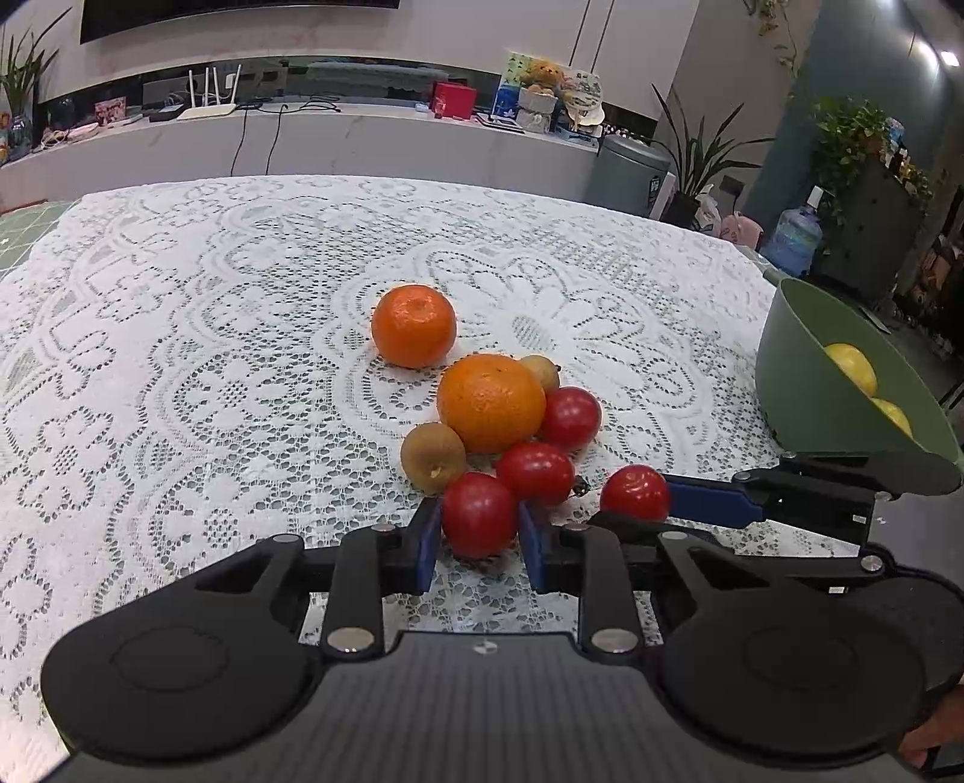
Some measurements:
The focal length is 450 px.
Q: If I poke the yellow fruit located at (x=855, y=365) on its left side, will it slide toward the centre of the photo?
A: no
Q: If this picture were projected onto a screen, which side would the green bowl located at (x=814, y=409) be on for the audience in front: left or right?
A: right
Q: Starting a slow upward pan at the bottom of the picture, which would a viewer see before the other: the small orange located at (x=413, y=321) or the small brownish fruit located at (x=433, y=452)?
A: the small brownish fruit
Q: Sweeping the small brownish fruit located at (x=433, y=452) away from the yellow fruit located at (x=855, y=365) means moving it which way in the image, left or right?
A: left
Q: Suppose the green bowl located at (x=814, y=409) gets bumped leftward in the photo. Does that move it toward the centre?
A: yes
